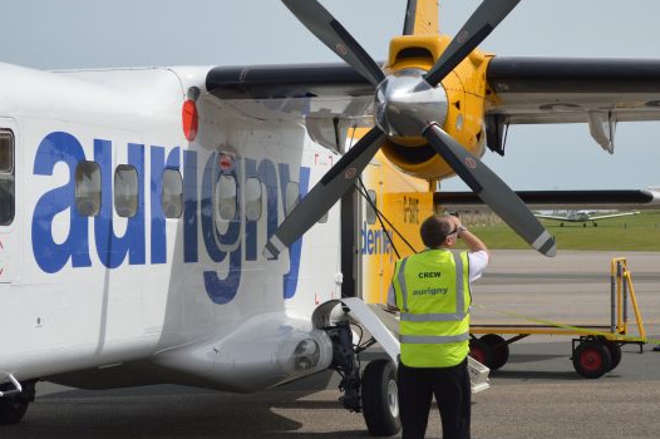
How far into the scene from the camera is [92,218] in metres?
8.29

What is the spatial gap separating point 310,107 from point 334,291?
2.57 m

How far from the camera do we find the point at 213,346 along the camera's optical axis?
998 centimetres

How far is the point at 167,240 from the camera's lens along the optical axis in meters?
9.34

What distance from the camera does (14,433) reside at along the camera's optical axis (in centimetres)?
1072

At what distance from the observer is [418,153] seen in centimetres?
967

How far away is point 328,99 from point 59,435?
13.3 ft

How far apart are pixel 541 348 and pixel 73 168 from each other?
37.4ft

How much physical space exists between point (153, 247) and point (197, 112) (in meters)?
1.45

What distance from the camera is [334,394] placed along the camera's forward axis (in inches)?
510

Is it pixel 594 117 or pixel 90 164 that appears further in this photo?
pixel 594 117

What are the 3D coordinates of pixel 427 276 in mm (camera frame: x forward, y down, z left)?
(7739, 396, -675)

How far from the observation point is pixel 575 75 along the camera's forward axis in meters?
10.1

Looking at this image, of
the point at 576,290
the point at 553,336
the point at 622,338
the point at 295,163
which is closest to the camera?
the point at 295,163

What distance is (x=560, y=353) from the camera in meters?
17.0

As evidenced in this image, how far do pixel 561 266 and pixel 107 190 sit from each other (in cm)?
4122

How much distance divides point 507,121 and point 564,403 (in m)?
3.20

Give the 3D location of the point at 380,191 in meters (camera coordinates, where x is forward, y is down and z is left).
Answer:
(13.38, -0.34, -0.61)

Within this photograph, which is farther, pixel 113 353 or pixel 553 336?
pixel 553 336

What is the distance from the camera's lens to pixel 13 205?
7418mm

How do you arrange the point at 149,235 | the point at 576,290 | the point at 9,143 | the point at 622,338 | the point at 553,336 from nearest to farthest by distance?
the point at 9,143 < the point at 149,235 < the point at 622,338 < the point at 553,336 < the point at 576,290

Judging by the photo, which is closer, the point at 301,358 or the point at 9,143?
the point at 9,143

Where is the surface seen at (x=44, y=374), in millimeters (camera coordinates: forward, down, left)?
(7905, 1088, 2003)
